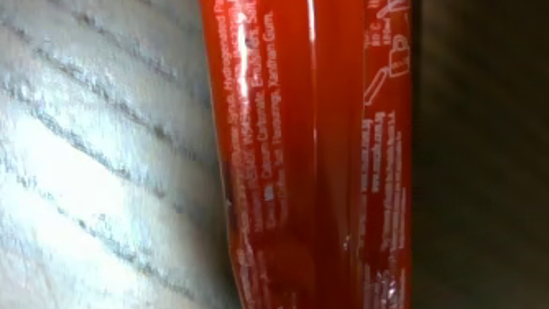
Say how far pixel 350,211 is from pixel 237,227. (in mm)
17 mm
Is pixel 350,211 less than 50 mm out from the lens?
no
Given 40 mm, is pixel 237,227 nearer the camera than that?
no
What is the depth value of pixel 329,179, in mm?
77 mm
